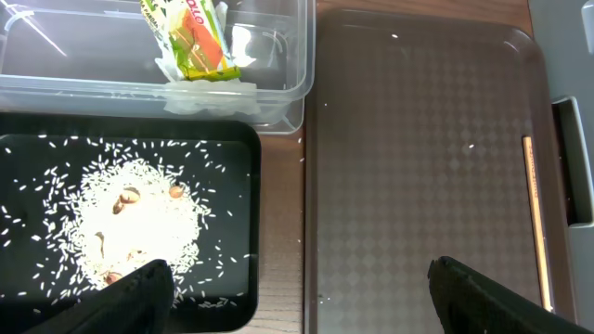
Does the end effector need a leftward or rightward shift to align with the black tray near column 32, row 157? Format: JSON
=> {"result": "left"}
Is the snack wrapper near column 182, row 19 right of the gripper or left of it? Format: JSON
=> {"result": "left"}
Depth reading at the black tray near column 32, row 157 in mm? Format: JSON
=> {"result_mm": 292}
How far in front of the tool tip does the snack wrapper near column 182, row 19 sit along the gripper's pointing direction, ignoring sideways offset in mm? Format: JSON
=> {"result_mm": 209}
In the picture from the camera on the wrist, what's the up/down difference between the snack wrapper near column 182, row 19 and the gripper's direction line in mm? Format: JSON Count down as positive.
=> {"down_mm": -73}
